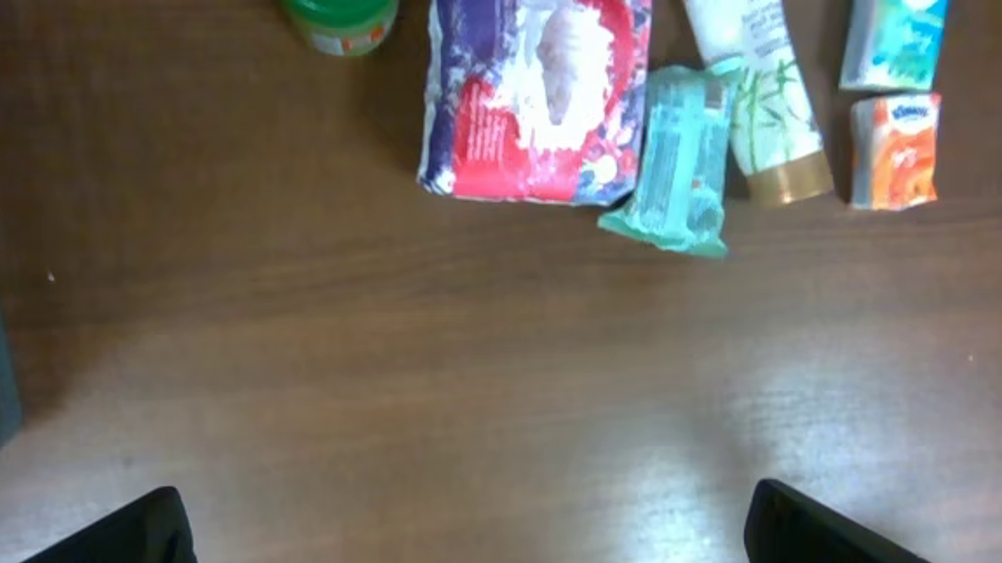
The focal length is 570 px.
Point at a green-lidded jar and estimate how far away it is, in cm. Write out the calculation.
Position in the image: (344, 27)
Edge pixels: (298, 27), (389, 27)
Span in the image = 389 - 298 = 91 px
Physical span ≈ 4.9 cm
Distance = focal length * physical span / span in the image = 570 * 4.9 / 91 = 30.7 cm
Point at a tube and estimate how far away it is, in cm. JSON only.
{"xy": [739, 27], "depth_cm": 35.1}
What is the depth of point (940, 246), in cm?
43.3
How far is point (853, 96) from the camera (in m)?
0.40
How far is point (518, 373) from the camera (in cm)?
40.4
